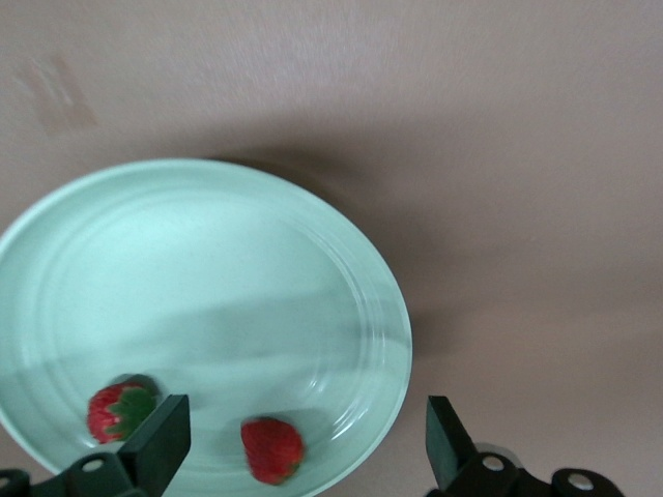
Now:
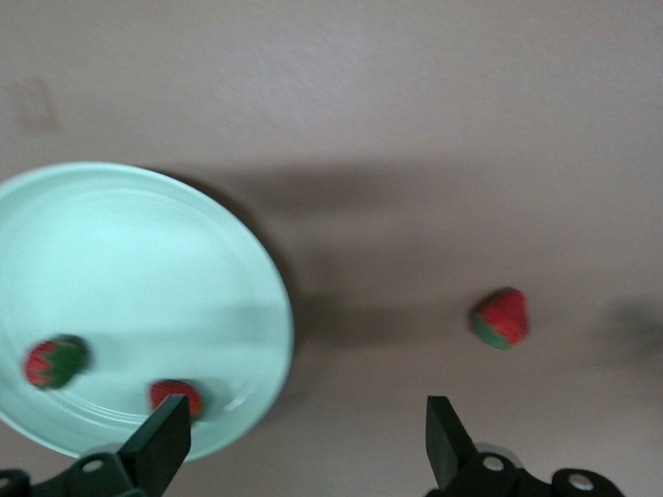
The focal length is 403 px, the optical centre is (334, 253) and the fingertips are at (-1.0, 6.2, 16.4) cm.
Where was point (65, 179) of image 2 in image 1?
[111, 187]
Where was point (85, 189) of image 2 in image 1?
[135, 197]
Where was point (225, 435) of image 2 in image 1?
[335, 476]
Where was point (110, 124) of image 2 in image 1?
[155, 107]
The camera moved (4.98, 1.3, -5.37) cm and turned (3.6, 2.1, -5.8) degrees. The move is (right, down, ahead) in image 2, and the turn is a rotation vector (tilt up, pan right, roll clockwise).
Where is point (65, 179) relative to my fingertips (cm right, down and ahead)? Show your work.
In image 1: (111, 187)
Lens distortion: small
Corrected for the turn = (111, 187) rotated by (-3.6, -2.1, 5.8) degrees = (100, 189)
Disparity in x = 100 - 65 = 35 px
Pixels from centre = 100 - 334 = -234 px
Depth = (focal length · move right - pixels from centre · move ahead) / disparity = (403 · 4.98 - (-234) · (-5.37)) / 35 = (2006.94 - 1256.58) / 35 = 750.36 / 35 = 21.4 cm
Right of the camera ≈ -14.5 cm
Down from the camera ≈ -3.9 cm
Offset = (right, down, depth) - fingertips = (-14.5, -3.9, 21.4) - (-1.0, 6.2, 16.4) = (-13.5, -10.1, 5.0) cm
Would the fingertips close on that exact spot? no
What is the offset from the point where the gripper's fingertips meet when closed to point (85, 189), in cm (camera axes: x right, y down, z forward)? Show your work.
In image 1: (135, 197)
Lens distortion: small
Corrected for the turn = (135, 197) rotated by (-3.6, -2.1, 5.8) degrees = (124, 201)
Disparity in x = 124 - 85 = 39 px
Pixels from centre = 124 - 334 = -210 px
Depth = (focal length · move right - pixels from centre · move ahead) / disparity = (403 · 4.98 - (-210) · (-5.37)) / 39 = (2006.94 - 1127.7) / 39 = 879.24 / 39 = 22.5 cm
Right of the camera = (x - centre x) · depth / focal length = (85 - 334) · 22.5 / 403 = -13.9 cm
Down from the camera = (y - centre y) · depth / focal length = (189 - 253) · 22.5 / 403 = -3.6 cm
Offset = (right, down, depth) - fingertips = (-13.9, -3.6, 22.5) - (-1.0, 6.2, 16.4) = (-12.9, -9.8, 6.1) cm
Would the fingertips close on that exact spot? no
